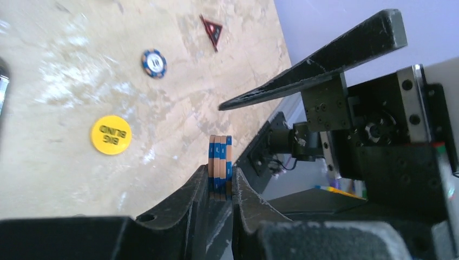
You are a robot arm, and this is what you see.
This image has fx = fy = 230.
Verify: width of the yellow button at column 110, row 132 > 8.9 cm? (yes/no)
No
